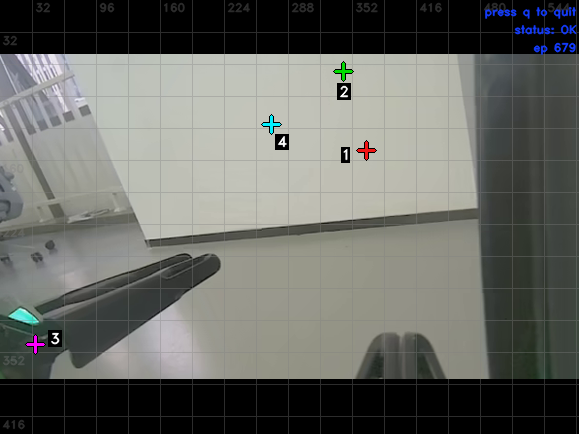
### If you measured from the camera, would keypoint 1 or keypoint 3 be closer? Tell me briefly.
Keypoint 3.

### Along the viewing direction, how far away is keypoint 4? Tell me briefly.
About 7.0 ft from the camera.

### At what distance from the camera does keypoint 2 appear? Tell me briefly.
Looks like 6.1 ft.

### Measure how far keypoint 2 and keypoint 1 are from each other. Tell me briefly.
~0.9 ft

